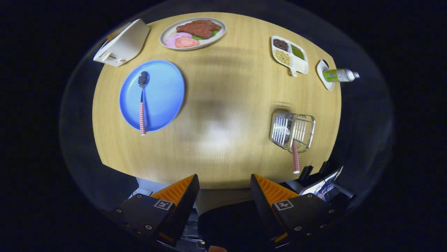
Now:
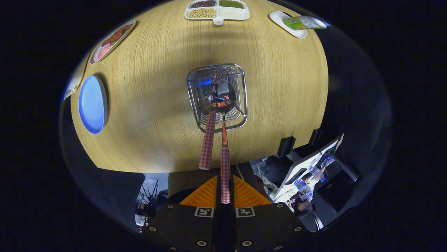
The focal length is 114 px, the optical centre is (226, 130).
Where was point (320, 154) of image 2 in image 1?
[323, 181]
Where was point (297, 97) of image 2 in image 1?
[319, 136]
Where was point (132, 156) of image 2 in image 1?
[177, 166]
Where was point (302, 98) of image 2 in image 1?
[322, 136]
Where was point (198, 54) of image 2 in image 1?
[278, 96]
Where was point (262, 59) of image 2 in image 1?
[308, 108]
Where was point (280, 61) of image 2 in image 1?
[316, 110]
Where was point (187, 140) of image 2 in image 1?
[247, 159]
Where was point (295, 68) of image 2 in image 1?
[322, 115]
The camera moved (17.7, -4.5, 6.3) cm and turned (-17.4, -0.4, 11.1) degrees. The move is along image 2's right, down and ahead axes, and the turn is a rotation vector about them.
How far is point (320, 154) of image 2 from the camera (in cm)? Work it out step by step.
Match in image 1: (323, 181)
Lens distortion: too large to triangulate
Depth ≈ 50.9 cm
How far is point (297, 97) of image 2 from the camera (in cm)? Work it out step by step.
Match in image 1: (319, 136)
Lens distortion: too large to triangulate
Depth ≈ 28.5 cm
